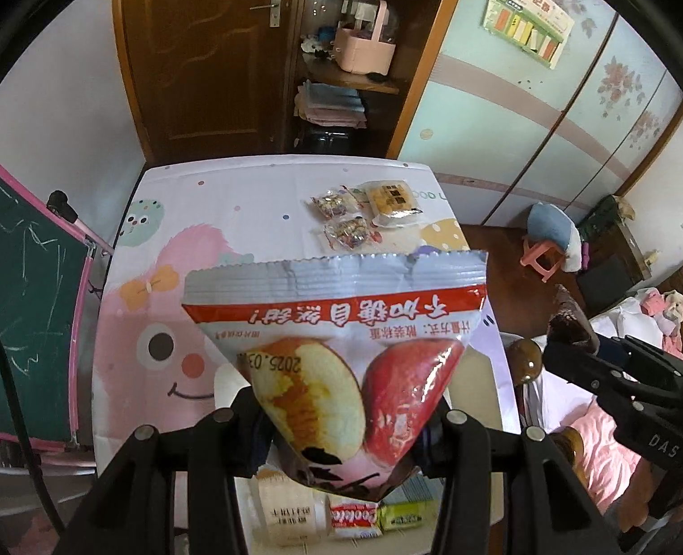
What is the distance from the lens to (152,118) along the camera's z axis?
1.073 metres

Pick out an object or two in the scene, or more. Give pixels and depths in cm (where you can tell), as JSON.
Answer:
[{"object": "chalkboard", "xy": [19, 295]}, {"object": "yellow cake pack", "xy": [394, 201], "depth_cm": 45.7}, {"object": "table", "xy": [266, 188], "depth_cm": 48.4}, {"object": "beige pack", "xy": [291, 515], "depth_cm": 21.7}, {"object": "apple snack bag", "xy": [338, 349], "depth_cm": 6.5}]

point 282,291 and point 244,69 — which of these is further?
point 244,69

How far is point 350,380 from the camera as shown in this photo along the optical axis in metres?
0.062

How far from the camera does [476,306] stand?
70 mm

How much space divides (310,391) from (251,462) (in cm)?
2.9

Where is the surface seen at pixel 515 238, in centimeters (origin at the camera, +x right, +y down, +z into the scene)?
(118.1, -27.9, 160.2)

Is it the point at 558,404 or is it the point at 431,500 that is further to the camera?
the point at 558,404

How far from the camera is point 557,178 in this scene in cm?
118.9

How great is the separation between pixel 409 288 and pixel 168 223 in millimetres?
479

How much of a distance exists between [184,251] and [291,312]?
0.404m

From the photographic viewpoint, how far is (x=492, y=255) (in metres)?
1.476

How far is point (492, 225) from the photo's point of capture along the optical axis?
1.574 m

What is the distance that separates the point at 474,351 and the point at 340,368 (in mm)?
318

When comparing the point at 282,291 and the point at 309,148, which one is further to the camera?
the point at 309,148

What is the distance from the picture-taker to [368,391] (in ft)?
0.201

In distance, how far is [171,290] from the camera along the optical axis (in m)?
0.357

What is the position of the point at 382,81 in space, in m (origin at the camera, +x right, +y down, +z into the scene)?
(0.147, -0.699, 0.797)
